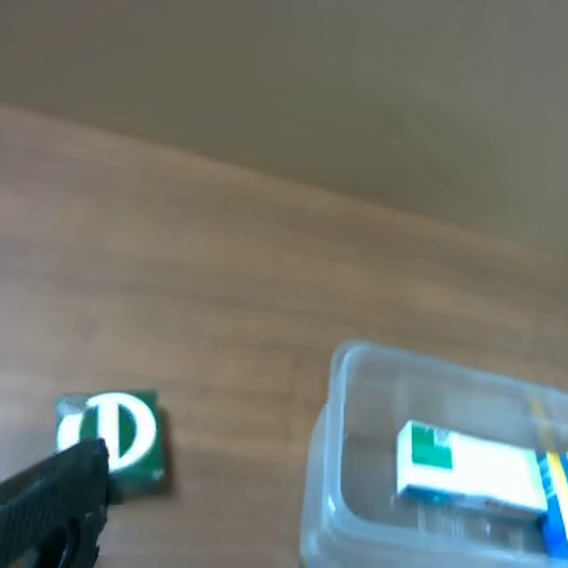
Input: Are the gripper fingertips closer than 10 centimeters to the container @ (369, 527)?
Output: No
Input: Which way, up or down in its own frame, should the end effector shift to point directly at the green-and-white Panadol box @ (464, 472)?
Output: Down
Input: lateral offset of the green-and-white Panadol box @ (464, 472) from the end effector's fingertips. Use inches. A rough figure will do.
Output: Right by 3 inches
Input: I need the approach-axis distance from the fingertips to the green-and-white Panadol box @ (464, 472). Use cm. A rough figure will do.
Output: ~22 centimeters
